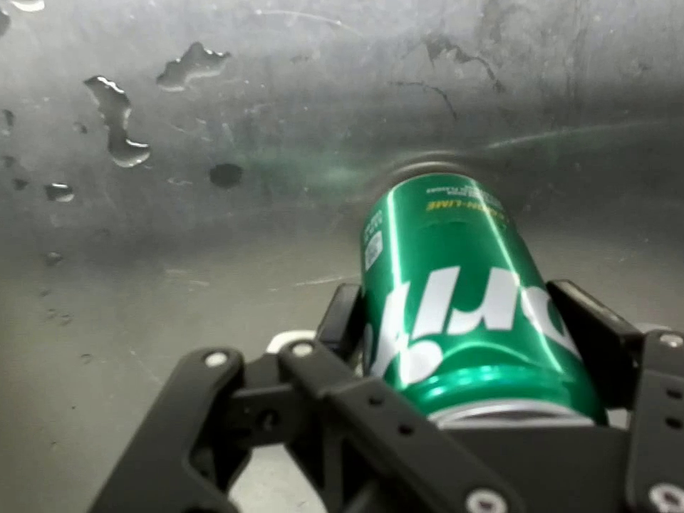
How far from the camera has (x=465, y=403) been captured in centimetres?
11.2

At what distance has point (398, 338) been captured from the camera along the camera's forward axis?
12.9 cm

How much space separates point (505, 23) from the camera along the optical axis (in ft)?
0.55

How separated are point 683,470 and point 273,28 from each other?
162mm

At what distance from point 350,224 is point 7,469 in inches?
8.10

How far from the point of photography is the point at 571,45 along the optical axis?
16.8 centimetres

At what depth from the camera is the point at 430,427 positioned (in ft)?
0.27

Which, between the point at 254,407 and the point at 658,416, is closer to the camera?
the point at 658,416

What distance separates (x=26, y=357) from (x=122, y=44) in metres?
0.14

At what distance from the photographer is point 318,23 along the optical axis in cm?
17.1

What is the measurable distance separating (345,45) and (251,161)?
0.05m

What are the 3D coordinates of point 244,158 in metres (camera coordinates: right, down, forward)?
(-0.036, -0.036, 0.194)

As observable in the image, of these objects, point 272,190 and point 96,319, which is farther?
point 96,319

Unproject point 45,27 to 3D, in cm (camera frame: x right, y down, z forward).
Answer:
(-9.9, -7.7, 17.6)

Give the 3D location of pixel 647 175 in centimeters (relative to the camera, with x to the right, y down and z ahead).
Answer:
(11.1, -2.9, 18.6)

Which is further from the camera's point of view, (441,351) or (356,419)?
(441,351)

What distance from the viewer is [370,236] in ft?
0.57

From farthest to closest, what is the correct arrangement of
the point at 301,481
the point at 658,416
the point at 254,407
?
the point at 301,481 → the point at 254,407 → the point at 658,416

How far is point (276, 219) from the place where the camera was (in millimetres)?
205

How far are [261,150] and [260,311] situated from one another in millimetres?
71

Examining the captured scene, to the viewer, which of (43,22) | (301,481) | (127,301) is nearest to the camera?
(43,22)

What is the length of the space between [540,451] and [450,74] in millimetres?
130

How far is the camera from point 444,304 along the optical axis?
0.13 meters
